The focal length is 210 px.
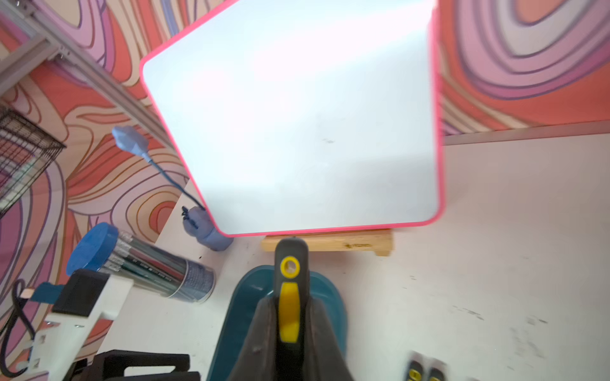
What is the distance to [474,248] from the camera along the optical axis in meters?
0.271

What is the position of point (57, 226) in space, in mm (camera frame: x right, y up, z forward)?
(-509, -71, 453)

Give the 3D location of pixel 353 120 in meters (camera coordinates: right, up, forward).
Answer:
(0.062, 0.071, 0.233)

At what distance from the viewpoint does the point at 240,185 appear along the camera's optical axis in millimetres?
322

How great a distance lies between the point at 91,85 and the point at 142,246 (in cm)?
41.4

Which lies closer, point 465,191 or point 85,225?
point 465,191

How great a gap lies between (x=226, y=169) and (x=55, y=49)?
442 mm

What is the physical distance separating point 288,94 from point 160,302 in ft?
1.499

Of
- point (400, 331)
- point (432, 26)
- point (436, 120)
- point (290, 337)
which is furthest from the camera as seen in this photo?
point (400, 331)

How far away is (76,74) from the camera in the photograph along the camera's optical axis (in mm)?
476

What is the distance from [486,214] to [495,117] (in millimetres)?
148

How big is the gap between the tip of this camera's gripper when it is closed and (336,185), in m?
0.194

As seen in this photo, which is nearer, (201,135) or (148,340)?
(201,135)

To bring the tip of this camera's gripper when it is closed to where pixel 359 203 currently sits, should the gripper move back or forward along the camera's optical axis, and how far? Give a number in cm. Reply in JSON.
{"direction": "forward", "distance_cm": 18.0}

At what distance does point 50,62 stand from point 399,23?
0.662 meters

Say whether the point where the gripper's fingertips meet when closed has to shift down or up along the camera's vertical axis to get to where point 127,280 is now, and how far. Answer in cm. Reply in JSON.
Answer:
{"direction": "down", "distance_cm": 3.0}

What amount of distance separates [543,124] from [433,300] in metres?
0.296

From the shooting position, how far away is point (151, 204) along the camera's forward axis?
0.614 m

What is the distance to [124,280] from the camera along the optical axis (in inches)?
8.03

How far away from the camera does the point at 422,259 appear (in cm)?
28.7

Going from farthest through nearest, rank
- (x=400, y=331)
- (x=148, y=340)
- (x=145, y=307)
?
(x=145, y=307)
(x=148, y=340)
(x=400, y=331)

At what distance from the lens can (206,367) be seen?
33.2 cm

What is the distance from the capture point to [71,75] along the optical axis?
1.537ft

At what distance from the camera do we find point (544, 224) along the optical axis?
0.837 feet

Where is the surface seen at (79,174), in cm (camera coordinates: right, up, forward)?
(-49.2, 3.5, 48.2)

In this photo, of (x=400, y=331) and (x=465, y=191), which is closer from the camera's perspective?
(x=400, y=331)

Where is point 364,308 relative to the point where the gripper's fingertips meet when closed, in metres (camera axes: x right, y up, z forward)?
(0.091, -0.096, 0.191)
